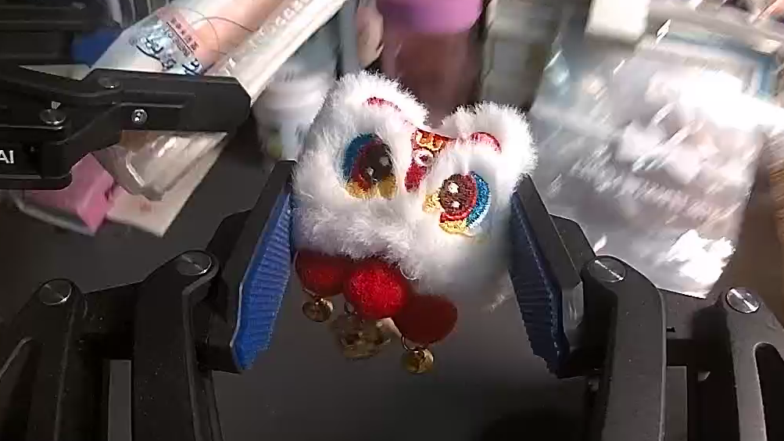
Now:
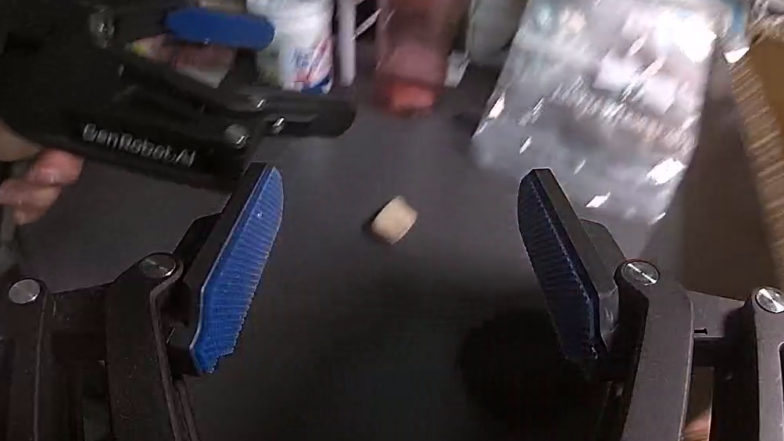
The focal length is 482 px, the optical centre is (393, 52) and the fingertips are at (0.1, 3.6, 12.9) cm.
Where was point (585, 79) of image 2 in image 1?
[607, 152]
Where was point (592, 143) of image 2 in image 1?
[613, 219]
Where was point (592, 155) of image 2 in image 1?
[612, 232]
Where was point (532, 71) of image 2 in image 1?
[550, 145]
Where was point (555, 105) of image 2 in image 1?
[574, 180]
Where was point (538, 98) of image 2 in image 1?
[556, 174]
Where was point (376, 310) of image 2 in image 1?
[386, 409]
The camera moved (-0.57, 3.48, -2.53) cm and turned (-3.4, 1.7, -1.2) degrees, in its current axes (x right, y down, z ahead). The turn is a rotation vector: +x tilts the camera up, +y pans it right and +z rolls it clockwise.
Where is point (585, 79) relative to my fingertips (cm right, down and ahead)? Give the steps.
In image 1: (607, 152)
Lens distortion: too large to triangulate
Depth by eye ≈ 35.2 cm
Right of the camera ≈ 14.9 cm
Down from the camera ≈ 2.0 cm
Offset = (right, down, depth) − fingertips = (14.9, 2.0, 35.2) − (0.1, 3.6, 12.9) = (14.8, -1.6, 22.3) cm
Between the fingers? no
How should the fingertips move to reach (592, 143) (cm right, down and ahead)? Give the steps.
In image 1: (613, 219)
Lens distortion: too large to triangulate
Depth by eye ≈ 33.8 cm
Right of the camera ≈ 15.1 cm
Down from the camera ≈ 6.8 cm
Offset = (right, down, depth) − fingertips = (15.1, 6.8, 33.8) − (0.1, 3.6, 12.9) = (15.0, 3.2, 20.9) cm
Between the fingers? no
